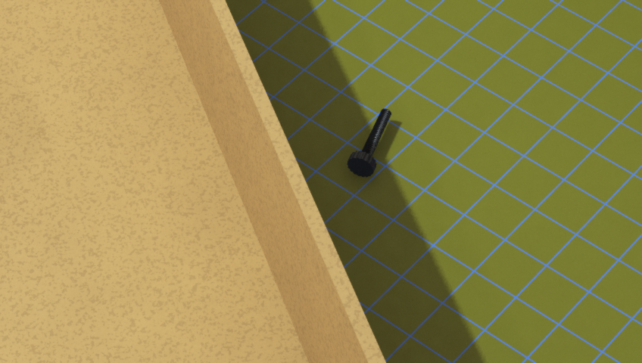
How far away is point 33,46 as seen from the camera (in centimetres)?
70.9

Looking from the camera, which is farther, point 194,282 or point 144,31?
point 144,31

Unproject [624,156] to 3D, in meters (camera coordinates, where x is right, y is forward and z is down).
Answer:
(0.104, 0.676, -0.009)

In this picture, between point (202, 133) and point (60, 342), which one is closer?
point (60, 342)

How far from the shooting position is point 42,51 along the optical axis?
0.707 meters

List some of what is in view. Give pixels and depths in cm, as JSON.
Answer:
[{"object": "bolt", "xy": [364, 157], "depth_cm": 66.5}]

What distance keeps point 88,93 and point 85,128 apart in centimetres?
1.7

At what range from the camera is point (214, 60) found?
64.2 cm

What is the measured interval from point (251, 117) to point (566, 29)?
0.162 m

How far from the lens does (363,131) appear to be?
2.247ft

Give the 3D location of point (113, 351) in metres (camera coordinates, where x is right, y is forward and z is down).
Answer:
(-0.065, 0.622, 0.054)

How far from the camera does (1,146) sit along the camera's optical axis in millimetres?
678

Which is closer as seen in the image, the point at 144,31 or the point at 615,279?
the point at 615,279

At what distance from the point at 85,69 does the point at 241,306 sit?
120mm

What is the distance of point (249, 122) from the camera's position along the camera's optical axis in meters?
0.609

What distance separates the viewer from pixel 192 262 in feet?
2.115

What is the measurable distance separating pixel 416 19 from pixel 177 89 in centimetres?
9.3

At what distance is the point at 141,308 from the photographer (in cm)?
63.3
